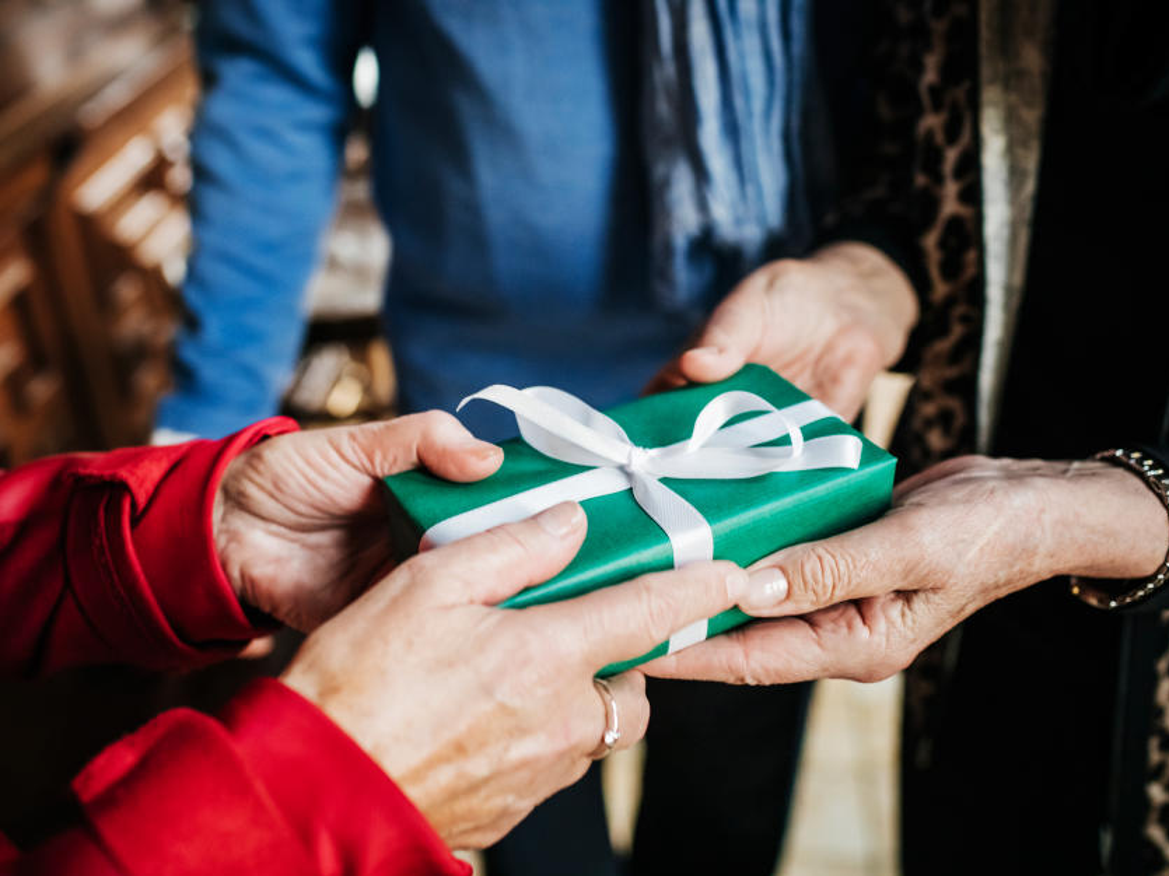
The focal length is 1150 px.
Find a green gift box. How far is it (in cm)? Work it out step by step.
Pixel: (671, 475)
Edges: (389, 504), (893, 462)
Apparent size = √((893 - 389)² + (504 - 462)²) = 506 px
Real size ≈ 17.1 cm
Distance from the camera = focal length · real size / apparent size = 1150 · 17.1 / 506 = 38.9 cm
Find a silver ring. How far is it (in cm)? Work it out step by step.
Pixel: (608, 719)
Edges: (604, 679), (608, 754)
Apparent size = √((608 - 604)² + (754 - 679)²) = 75 px
Real size ≈ 2.4 cm
Distance from the camera = focal length · real size / apparent size = 1150 · 2.4 / 75 = 36.8 cm
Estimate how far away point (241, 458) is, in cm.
42.0
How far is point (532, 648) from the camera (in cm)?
33.1
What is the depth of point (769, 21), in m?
0.503
